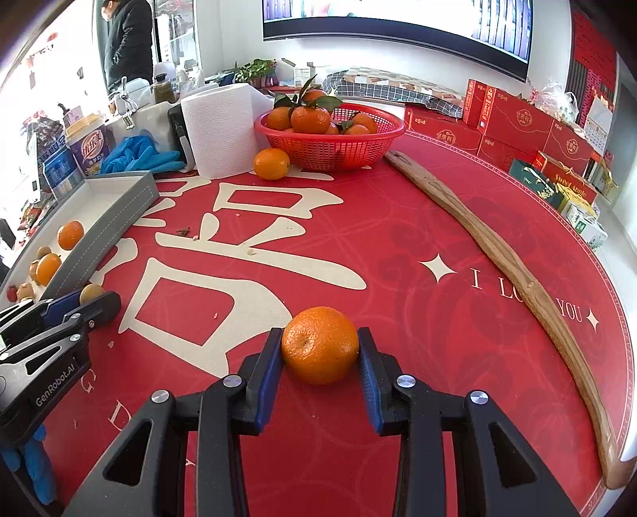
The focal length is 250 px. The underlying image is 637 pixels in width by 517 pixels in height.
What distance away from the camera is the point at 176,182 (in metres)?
0.25

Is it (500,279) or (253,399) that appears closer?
(253,399)

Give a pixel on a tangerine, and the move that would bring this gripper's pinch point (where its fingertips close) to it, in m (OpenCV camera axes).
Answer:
[321,352], offset (-0.001, -0.004, -0.034)

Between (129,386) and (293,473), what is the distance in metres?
0.11

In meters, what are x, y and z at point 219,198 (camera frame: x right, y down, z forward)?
(-0.098, -0.072, 0.218)

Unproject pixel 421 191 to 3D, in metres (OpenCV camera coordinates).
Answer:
(0.102, -0.081, 0.225)

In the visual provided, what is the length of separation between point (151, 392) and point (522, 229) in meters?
0.35

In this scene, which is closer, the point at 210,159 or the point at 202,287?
the point at 202,287

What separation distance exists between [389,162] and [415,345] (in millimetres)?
216

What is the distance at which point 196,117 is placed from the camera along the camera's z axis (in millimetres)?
186

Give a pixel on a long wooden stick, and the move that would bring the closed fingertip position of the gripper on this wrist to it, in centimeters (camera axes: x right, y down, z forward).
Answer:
[498, 247], offset (14.6, -5.7, 3.6)

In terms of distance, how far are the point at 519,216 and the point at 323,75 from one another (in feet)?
5.67

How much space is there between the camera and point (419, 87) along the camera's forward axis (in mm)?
1046

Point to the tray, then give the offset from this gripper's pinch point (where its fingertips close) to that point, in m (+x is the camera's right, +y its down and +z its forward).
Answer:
[116,223], offset (-0.201, -0.084, 0.045)

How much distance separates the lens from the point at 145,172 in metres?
0.20

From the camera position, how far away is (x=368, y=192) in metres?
0.22

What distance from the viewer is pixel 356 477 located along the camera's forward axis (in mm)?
82

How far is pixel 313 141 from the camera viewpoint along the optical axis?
0.19 meters

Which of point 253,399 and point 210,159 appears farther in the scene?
point 210,159

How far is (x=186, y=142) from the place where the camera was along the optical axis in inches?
8.88
